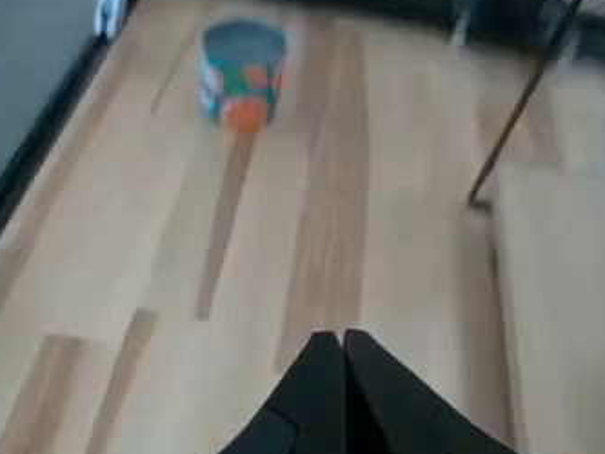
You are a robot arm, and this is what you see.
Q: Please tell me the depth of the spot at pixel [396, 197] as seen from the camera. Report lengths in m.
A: 0.445
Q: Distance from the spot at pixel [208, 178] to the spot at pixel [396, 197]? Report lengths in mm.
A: 139
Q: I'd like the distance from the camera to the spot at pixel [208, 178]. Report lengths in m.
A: 0.426
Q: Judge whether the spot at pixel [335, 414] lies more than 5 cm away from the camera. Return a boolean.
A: true
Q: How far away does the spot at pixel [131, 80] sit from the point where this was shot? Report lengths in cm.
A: 48.7
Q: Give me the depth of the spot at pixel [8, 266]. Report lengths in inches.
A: 13.7
